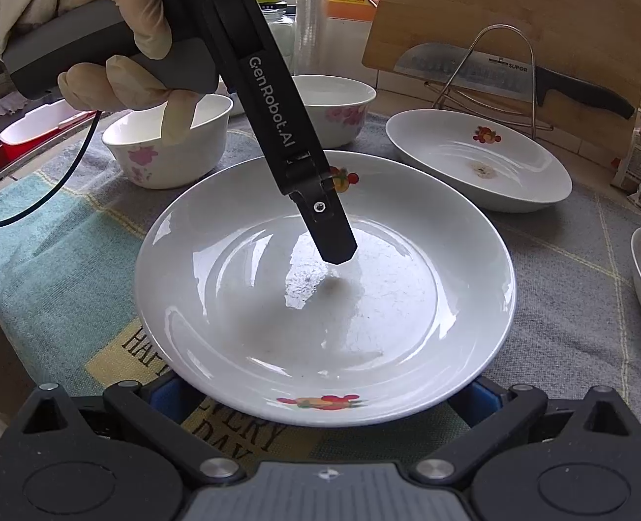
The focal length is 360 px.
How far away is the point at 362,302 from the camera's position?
0.163 meters

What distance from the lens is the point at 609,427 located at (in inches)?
2.40

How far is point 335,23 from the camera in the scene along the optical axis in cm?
48.4

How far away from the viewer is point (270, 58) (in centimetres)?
10.5

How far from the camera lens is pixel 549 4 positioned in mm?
291

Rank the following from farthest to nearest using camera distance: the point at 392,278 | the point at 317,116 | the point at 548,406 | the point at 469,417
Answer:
the point at 317,116 → the point at 392,278 → the point at 469,417 → the point at 548,406

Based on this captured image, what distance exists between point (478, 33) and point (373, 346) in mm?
396

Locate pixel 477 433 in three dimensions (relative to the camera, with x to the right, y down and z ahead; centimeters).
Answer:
(3.1, 3.4, 6.2)

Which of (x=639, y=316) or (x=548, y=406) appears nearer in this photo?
(x=548, y=406)

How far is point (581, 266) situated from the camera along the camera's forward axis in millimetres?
230

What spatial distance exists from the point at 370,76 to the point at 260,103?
0.478m

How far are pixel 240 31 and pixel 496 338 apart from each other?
134 mm

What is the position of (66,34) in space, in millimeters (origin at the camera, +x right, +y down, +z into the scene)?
(-116, -104, 112)

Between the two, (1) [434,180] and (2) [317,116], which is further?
(2) [317,116]

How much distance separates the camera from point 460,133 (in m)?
0.359

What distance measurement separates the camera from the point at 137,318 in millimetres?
180

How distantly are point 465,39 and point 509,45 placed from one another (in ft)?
0.177

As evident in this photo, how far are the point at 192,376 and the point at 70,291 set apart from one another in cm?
15.1

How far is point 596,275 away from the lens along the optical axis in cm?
22.3

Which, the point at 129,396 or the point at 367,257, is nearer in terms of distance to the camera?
the point at 129,396

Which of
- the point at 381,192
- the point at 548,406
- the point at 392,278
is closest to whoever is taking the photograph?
the point at 548,406

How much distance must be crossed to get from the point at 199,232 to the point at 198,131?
102mm

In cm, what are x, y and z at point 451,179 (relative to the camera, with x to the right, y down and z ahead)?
(9.3, -5.8, 24.5)
